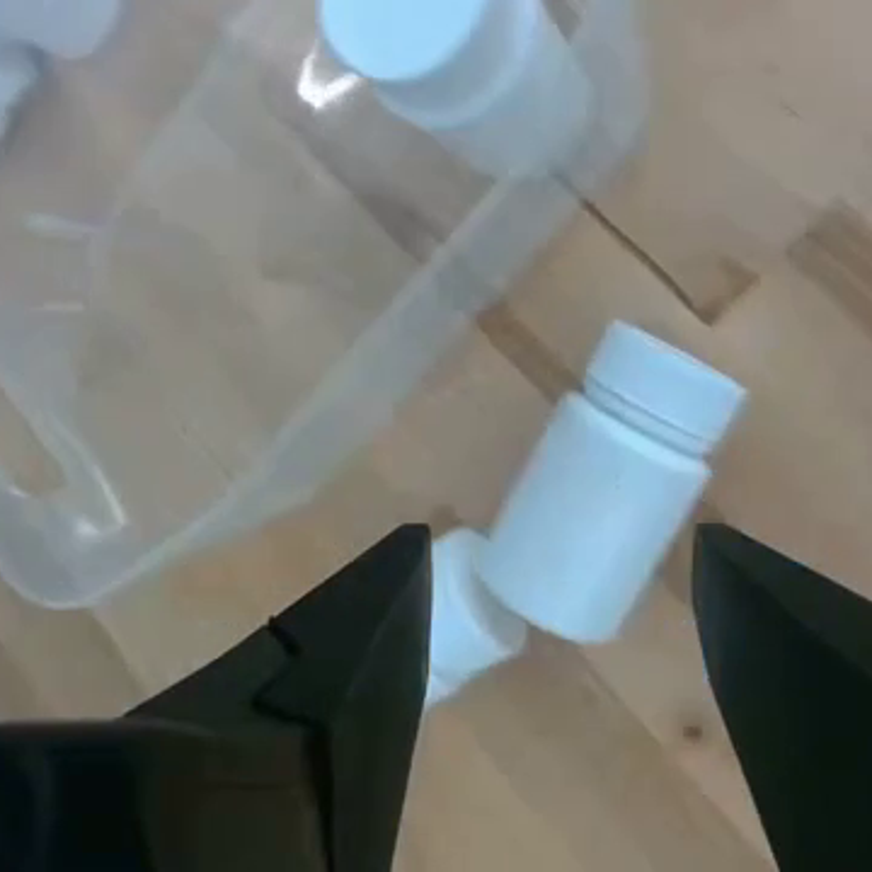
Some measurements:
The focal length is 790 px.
Input: With left and right reversed by mistake, which of the white cap at x=650, y=386 or the bottle at x=468, y=64 would be picked as 'the one on the right'?
Output: the bottle
Input: Which way does the bottle at x=468, y=64 slide in the picture if it's pulled toward the white cap at x=650, y=386, left or right?
Output: right
